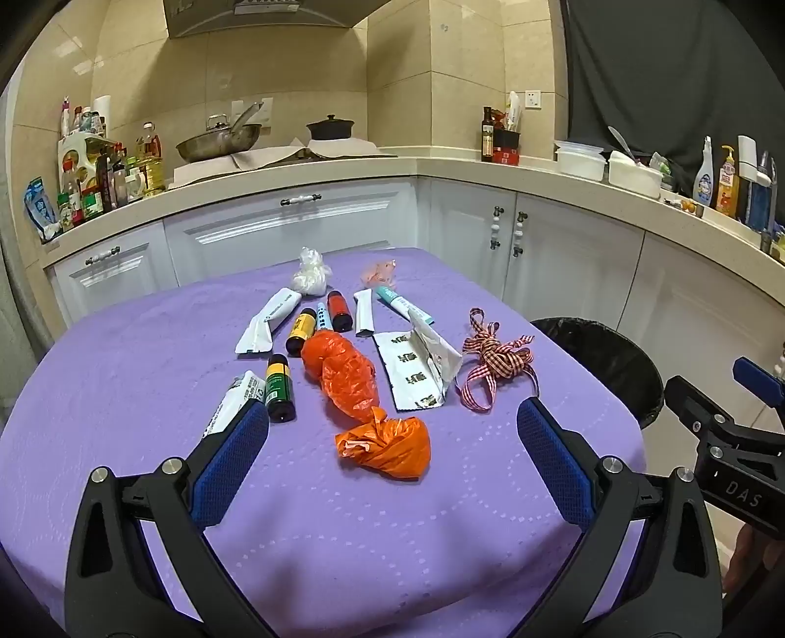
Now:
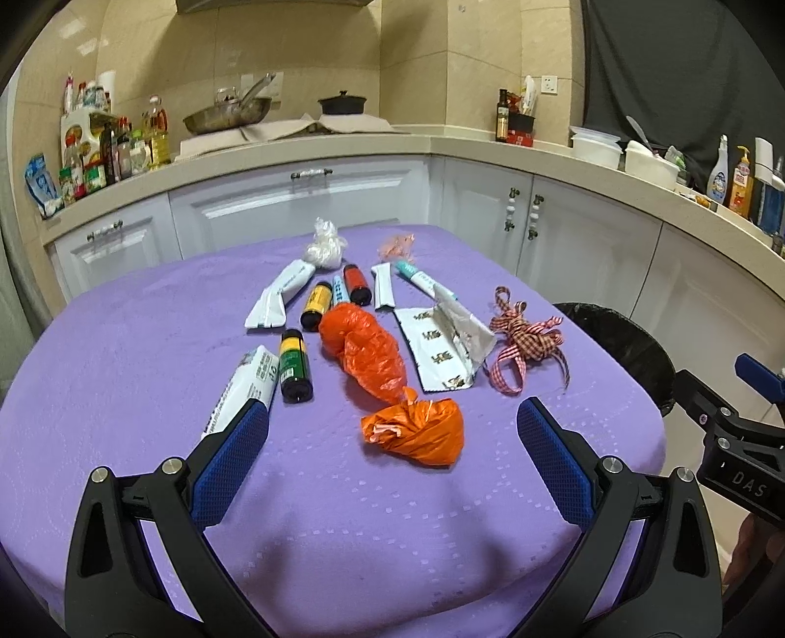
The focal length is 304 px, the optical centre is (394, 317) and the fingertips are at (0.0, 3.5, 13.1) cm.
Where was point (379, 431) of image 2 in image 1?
[350, 446]
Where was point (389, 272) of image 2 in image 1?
[370, 298]
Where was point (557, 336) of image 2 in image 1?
[526, 355]
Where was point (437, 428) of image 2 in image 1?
[402, 444]
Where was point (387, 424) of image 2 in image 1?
[358, 440]
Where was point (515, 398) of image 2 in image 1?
[486, 414]
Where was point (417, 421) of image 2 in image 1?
[385, 437]
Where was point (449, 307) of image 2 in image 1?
[422, 331]
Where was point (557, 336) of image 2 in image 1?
[526, 354]
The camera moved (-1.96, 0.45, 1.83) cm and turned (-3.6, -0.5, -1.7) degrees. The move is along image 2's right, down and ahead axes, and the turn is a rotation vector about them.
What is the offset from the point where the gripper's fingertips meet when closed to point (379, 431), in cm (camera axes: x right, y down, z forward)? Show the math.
Same point in image 1: (350, 446)
Lens distortion: too large to triangulate
Depth by eye: about 16.4 cm
Right of the camera: about -0.9 cm
Down from the camera: about 6.5 cm
Offset = (right, down, depth) - fingertips = (-0.9, 6.5, 16.4) - (0.0, 3.5, 13.1) = (-0.9, 3.0, 3.3) cm
Would closing now pinch that exact spot? no
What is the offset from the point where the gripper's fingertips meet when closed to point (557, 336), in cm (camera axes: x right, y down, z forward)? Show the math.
Same point in image 1: (526, 355)
Lens distortion: too large to triangulate
Depth by eye: about 22.9 cm
Right of the camera: about 13.7 cm
Down from the camera: about 1.6 cm
Offset = (right, down, depth) - fingertips = (13.7, 1.6, 22.9) - (0.0, 3.5, 13.1) = (13.7, -1.9, 9.8) cm
Would closing now pinch that exact spot? no
